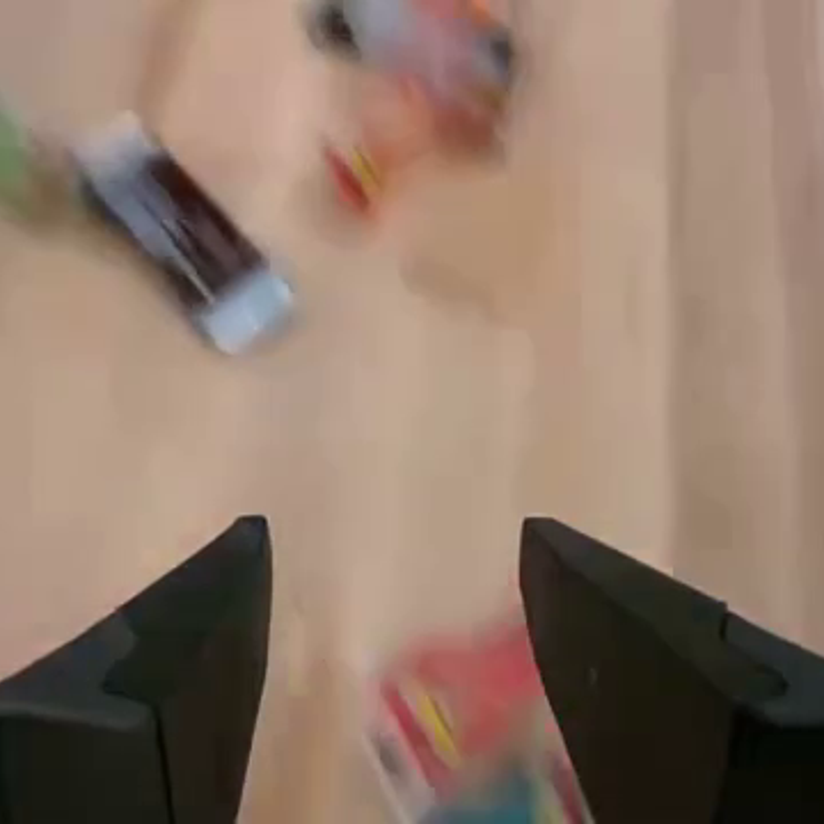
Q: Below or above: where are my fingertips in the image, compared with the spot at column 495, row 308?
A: below
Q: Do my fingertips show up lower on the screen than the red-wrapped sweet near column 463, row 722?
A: no
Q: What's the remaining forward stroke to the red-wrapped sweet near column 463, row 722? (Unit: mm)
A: 45 mm
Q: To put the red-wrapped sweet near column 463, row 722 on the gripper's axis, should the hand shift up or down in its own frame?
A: down
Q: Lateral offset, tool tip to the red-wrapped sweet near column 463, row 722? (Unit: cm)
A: 2.1 cm right
